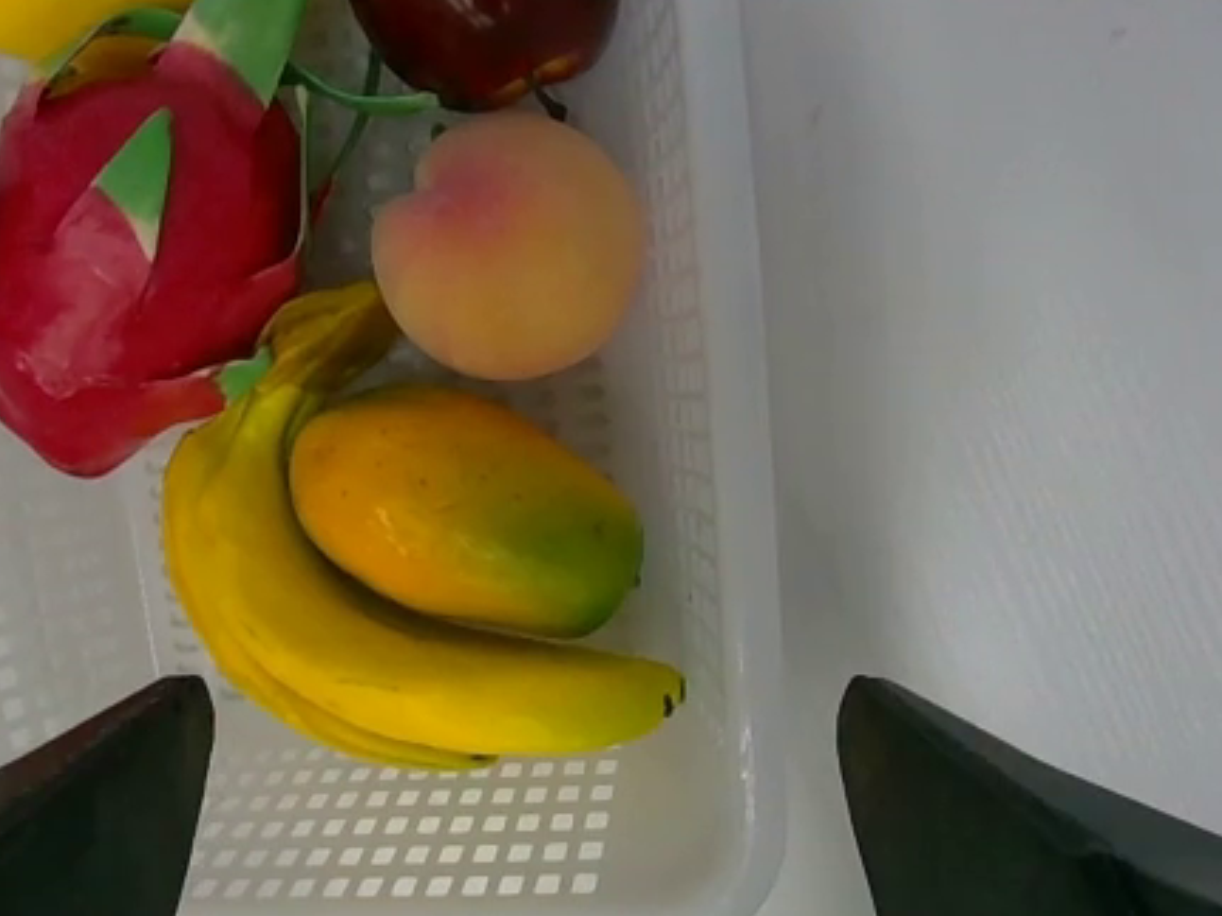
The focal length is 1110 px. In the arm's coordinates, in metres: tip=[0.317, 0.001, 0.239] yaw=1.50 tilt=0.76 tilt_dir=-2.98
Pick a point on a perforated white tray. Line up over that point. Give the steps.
Perforated white tray: pixel (1, 602)
Where the gripper would land: (666, 538)
Gap right in the picture ≈ -0.211 m
Gap up in the picture ≈ -0.022 m
Picture right, in the arm's axes = (cos(yaw), sin(yaw)) = (cos(1.50), sin(1.50)) = (0.071, 0.997)
Picture up, in the arm's axes = (-sin(yaw), cos(yaw)) = (-0.997, 0.071)
Move = gap right · picture right + gap up · picture up = -0.211 · (0.071, 0.997) + (-0.022) · (-0.997, 0.071) = (0.007, -0.212) m
Goal = tip + move = (0.317, 0.001) + (0.007, -0.212) = (0.324, -0.211) m
Length of the move = √(0.007² + (-0.212)²) = 0.212 m
Lined up before moving (within 0.02 m)? 0.212 ≥ 0.02, so no
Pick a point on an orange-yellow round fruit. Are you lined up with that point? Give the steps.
Orange-yellow round fruit: pixel (506, 262)
Where the gripper would land: (666, 538)
Gap right in the picture ≈ -0.038 m
Gap up in the picture ≈ 0.077 m
Picture right, in the arm's axes = (cos(yaw), sin(yaw)) = (cos(1.50), sin(1.50)) = (0.071, 0.997)
Picture up, in the arm's axes = (-sin(yaw), cos(yaw)) = (-0.997, 0.071)
Move = gap right · picture right + gap up · picture up = -0.038 · (0.071, 0.997) + 0.077 · (-0.997, 0.071) = (-0.079, -0.032) m
Goal = tip + move = (0.317, 0.001) + (-0.079, -0.032) = (0.238, -0.031) m
Length of the move = √((-0.079)² + (-0.032)²) = 0.085 m
Lined up (within 0.02 m)? 0.085 ≥ 0.02, so no
